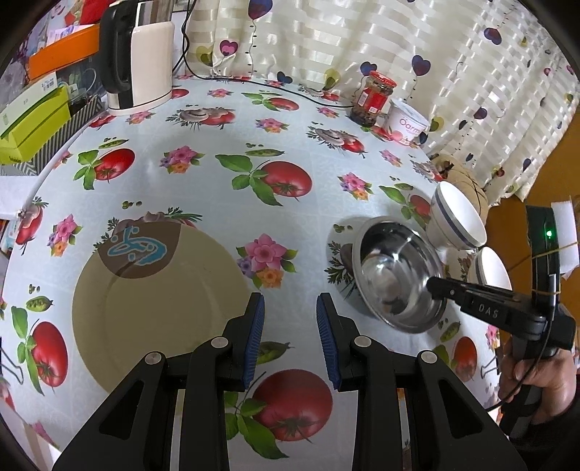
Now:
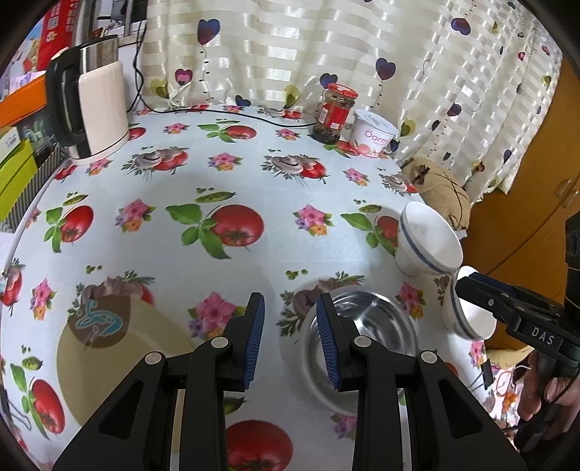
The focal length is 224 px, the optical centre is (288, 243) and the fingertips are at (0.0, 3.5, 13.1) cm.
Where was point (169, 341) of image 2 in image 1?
[221, 272]
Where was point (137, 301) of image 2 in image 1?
[189, 229]
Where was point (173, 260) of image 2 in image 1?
[223, 201]
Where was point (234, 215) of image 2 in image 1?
[284, 170]
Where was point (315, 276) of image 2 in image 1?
[359, 233]
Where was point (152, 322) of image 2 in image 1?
[204, 251]
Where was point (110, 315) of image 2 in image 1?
[153, 242]
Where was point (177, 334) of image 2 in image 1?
[232, 265]
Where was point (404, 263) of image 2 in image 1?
[434, 236]
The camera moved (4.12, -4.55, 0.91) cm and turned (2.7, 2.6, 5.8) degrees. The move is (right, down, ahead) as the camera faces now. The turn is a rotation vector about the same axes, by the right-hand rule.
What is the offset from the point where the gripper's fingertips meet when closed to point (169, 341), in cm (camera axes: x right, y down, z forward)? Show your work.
Match in image 1: (221, 272)
Lens distortion: too large to triangulate
Depth by eye: about 15.1 cm
Right of the camera: about -9.7 cm
Down from the camera: about 8.0 cm
From the fingertips = (right, down, depth) - fingertips = (-9.7, 8.0, 15.1) - (0.0, 3.5, 13.1) = (-9.7, 4.5, 2.0) cm
Between the fingers? no
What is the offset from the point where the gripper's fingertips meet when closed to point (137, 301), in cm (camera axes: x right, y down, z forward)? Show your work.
Match in image 1: (189, 229)
Lens distortion: too large to triangulate
Depth by eye: about 15.6 cm
Right of the camera: about -13.0 cm
Down from the camera: about 5.0 cm
From the fingertips = (right, down, depth) - fingertips = (-13.0, 5.0, 15.6) - (0.0, 3.5, 13.1) = (-13.0, 1.5, 2.5) cm
Between the fingers? no
